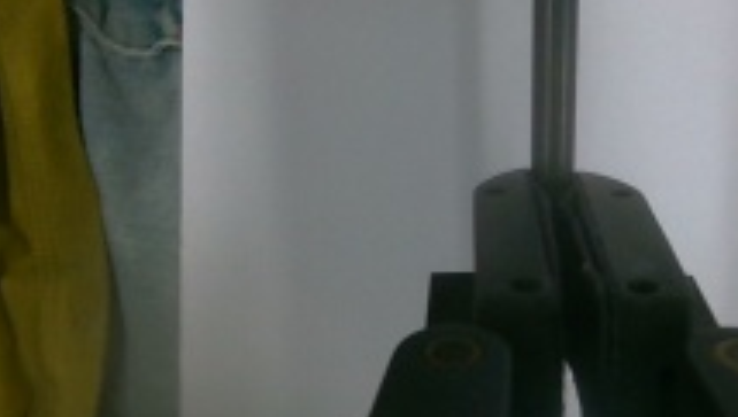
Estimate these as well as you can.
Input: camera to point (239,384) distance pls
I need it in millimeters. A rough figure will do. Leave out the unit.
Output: 199
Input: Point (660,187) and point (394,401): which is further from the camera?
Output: point (660,187)
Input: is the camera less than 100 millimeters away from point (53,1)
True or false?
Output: false
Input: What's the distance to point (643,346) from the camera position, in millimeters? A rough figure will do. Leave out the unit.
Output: 71
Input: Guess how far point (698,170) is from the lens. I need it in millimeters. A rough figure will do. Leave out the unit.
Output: 160
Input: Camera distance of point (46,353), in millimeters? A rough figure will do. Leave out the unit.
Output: 242
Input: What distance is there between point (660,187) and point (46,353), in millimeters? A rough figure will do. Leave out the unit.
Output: 186
